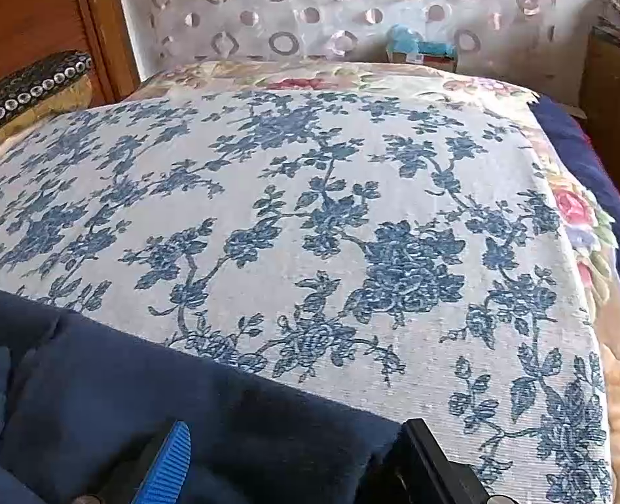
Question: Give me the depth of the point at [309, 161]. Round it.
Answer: 25 centimeters.

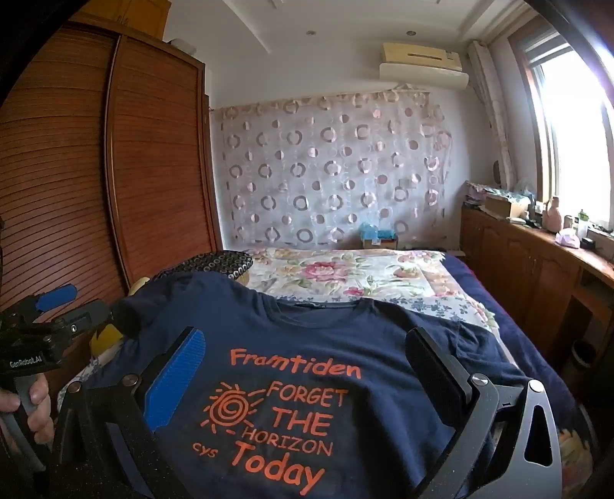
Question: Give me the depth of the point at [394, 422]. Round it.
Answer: 19 centimeters.

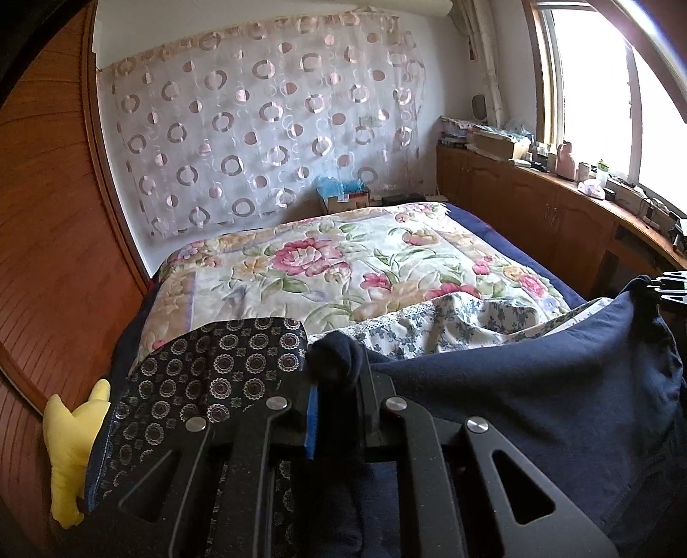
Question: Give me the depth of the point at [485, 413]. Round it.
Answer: 14 centimeters.

